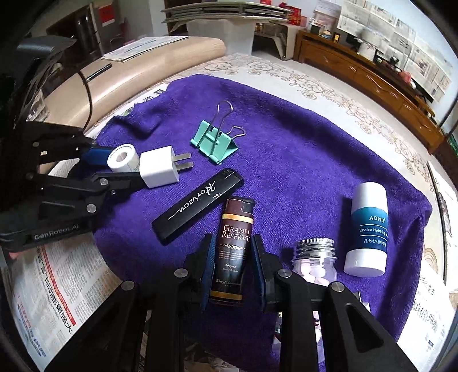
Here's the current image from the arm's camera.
How wide is the black lighter near 197,202, so I know how far to open the claw?

~1.9 centimetres

How long is it, the black lighter near 197,202?

~8.0 centimetres

Say the depth of the Grand Reserve lighter near 236,243.

~11.6 centimetres

